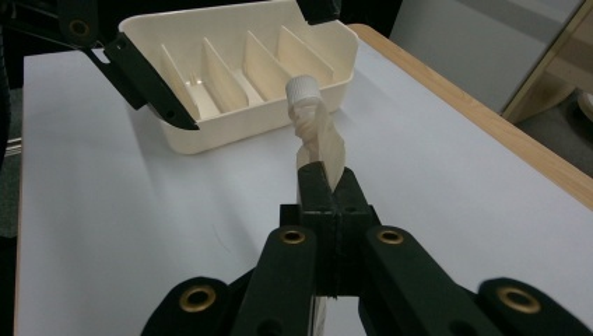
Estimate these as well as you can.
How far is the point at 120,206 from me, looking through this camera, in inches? 10.8 in
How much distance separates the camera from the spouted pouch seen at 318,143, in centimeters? 13.1 cm
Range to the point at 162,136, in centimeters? 34.0 cm
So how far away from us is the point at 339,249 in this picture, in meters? 0.082 m
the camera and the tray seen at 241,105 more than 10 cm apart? yep
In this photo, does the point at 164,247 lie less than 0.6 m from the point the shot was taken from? yep
